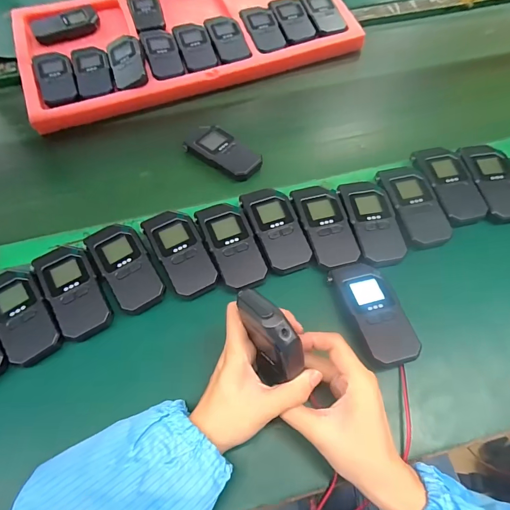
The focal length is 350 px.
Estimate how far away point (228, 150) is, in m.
0.515
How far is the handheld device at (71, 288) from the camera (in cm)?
40.9
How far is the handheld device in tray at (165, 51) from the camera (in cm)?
61.3
